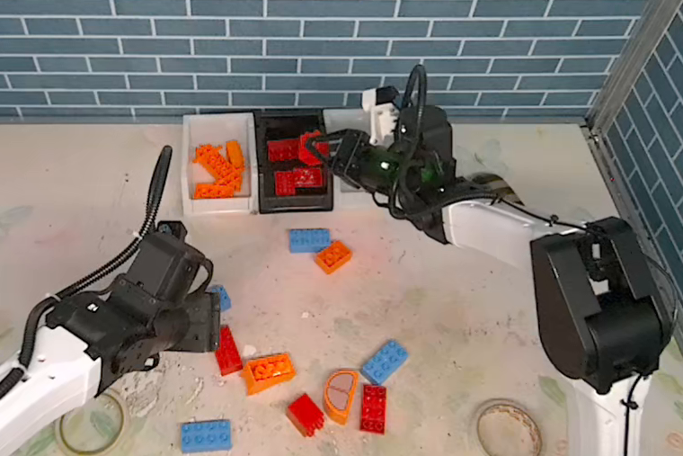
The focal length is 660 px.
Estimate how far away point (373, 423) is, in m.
0.869
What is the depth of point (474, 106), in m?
1.259
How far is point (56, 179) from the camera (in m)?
1.146
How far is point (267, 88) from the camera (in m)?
1.215
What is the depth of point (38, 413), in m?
0.509
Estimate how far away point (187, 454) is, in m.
0.857
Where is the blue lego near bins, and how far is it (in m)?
(313, 239), 1.047 m
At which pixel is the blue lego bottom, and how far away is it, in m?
(213, 435), 0.853 m
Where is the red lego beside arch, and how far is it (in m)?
(373, 415), 0.870 m
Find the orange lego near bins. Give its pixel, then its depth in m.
(334, 256), 1.033 m
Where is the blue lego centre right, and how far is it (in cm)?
(390, 359), 92.5 cm
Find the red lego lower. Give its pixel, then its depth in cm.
(306, 415), 86.7 cm
